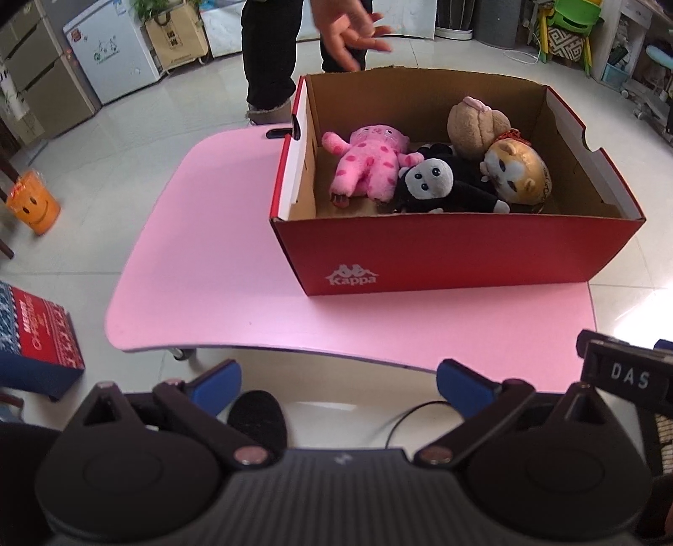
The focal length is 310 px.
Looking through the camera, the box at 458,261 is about 0.247 m away.
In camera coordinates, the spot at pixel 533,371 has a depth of 0.247 m.
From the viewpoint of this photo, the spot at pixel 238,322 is 0.300 m away.
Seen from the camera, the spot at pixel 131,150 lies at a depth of 0.989 m.
